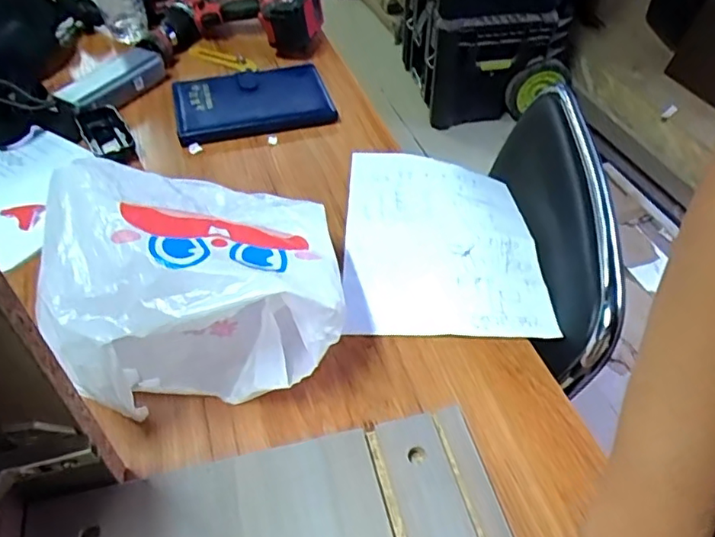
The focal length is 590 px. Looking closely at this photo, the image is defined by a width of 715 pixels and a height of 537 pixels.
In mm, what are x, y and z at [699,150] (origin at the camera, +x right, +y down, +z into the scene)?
(1024, -353, 1757)

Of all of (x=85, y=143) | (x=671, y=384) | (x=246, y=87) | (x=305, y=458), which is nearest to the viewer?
(x=671, y=384)

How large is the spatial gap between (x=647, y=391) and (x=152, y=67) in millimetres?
770

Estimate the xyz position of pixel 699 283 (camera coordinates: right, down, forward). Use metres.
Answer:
(0.191, 0.008, 0.328)

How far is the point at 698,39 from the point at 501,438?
1.907m

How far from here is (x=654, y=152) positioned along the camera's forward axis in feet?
5.806

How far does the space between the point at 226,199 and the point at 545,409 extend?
34.9 centimetres

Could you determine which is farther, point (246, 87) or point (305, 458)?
point (246, 87)

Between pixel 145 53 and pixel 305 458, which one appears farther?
pixel 145 53

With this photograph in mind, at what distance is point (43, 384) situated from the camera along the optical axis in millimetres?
349

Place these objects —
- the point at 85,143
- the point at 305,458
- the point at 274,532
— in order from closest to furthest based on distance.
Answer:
the point at 274,532 < the point at 305,458 < the point at 85,143

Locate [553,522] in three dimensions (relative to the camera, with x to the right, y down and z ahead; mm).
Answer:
(144, 186, 430)

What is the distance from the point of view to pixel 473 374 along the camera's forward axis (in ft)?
1.705

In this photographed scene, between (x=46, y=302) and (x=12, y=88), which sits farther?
(x=12, y=88)

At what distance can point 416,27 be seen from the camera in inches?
84.80

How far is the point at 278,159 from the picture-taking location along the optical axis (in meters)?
0.758

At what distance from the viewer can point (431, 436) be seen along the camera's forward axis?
1.539 feet

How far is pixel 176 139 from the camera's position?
0.746 metres

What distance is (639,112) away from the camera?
1870 mm

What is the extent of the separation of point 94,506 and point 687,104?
1943mm

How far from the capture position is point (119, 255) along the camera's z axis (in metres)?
0.430

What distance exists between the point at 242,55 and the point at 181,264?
0.603m

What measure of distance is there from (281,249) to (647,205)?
1533mm
